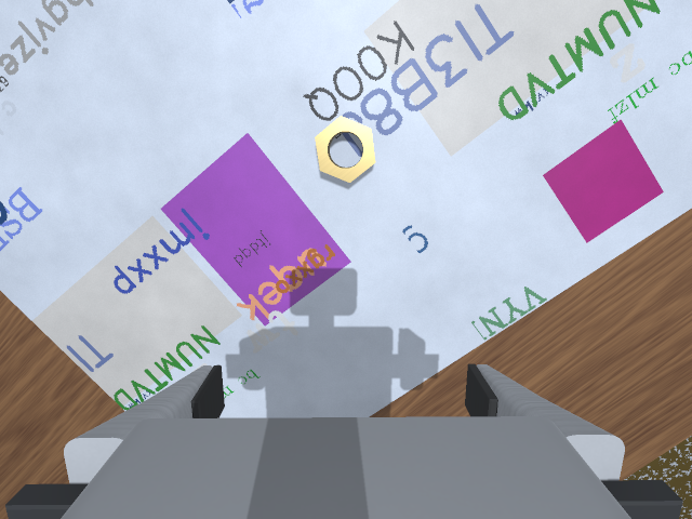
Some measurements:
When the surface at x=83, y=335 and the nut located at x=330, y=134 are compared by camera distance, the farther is the surface at x=83, y=335.
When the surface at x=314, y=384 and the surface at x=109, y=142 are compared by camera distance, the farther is the surface at x=314, y=384.
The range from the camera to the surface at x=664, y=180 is twenty-four centimetres.
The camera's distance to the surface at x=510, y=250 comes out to twenty-five centimetres.
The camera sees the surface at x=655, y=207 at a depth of twenty-four centimetres.
